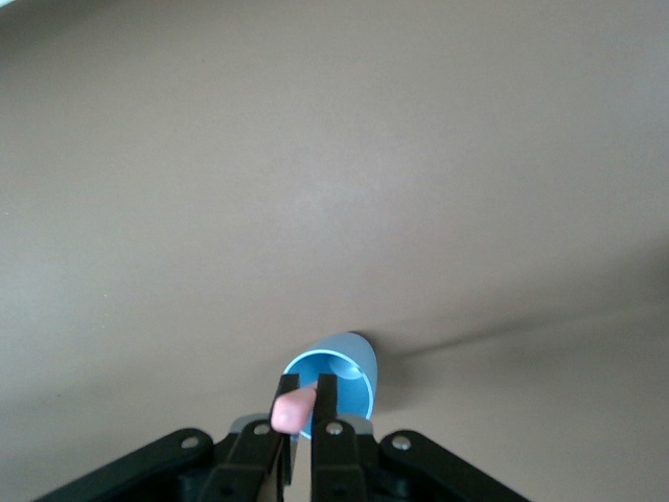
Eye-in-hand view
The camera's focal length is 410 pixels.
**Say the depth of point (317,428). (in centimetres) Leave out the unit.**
11.9

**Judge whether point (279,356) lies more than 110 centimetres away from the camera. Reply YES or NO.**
NO

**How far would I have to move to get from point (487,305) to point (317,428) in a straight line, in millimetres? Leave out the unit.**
314

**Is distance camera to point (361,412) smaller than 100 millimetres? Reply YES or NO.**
NO

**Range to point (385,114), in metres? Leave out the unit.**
0.401

